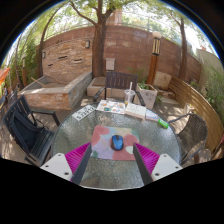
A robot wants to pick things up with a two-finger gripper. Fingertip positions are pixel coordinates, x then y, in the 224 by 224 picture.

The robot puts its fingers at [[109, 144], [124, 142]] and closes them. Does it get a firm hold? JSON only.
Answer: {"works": true}

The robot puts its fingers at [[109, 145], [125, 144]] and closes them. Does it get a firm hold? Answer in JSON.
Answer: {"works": true}

